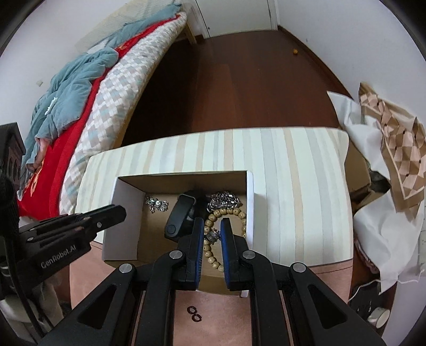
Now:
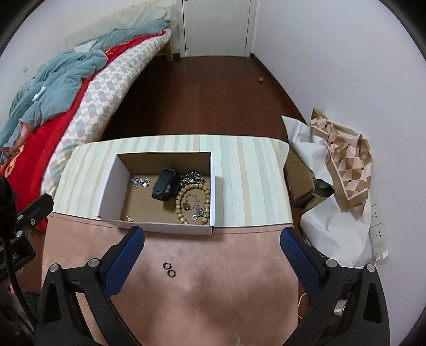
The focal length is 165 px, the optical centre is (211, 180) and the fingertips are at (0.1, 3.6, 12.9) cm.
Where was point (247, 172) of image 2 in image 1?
[300, 184]
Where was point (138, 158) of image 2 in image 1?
[150, 179]
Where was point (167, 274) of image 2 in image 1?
[192, 318]
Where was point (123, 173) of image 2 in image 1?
[135, 195]
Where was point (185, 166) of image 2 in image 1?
[213, 185]
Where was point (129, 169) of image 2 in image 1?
[142, 189]
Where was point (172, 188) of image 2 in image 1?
[196, 214]
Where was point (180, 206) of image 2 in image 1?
[207, 241]
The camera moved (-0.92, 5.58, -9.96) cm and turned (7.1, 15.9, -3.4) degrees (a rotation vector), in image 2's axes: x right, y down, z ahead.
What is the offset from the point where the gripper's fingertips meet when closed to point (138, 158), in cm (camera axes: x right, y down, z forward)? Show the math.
Match in image 1: (150, 179)
Lens distortion: small
With the camera's turn undone = (150, 179) rotated by (-7.1, -15.9, 3.4) degrees = (89, 195)
Disparity in x = 89 - 138 = -49 px
Pixels from centre = 89 - 211 = -122 px
Depth = (focal length · move right - pixels from centre · move ahead) / disparity = (165 · (-0.92) - (-122) · (-9.96)) / (-49) = (-151.8 - 1215.12) / (-49) = -1366.92 / (-49) = 27.9 cm
Right of the camera ≈ -13.4 cm
Down from the camera ≈ -4.1 cm
Offset = (right, down, depth) - fingertips = (-13.4, -4.1, 27.9) - (0.1, 3.6, 12.9) = (-13.5, -7.7, 15.0) cm
Between the fingers? no
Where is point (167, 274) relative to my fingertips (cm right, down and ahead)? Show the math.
Match in image 1: (192, 318)
Lens distortion: too large to triangulate
Estimated depth ≈ 22.8 cm
Right of the camera ≈ -7.1 cm
Down from the camera ≈ 15.1 cm
Offset = (right, down, depth) - fingertips = (-7.1, 15.1, 22.8) - (0.1, 3.6, 12.9) = (-7.2, 11.5, 9.9) cm
Between the fingers? no
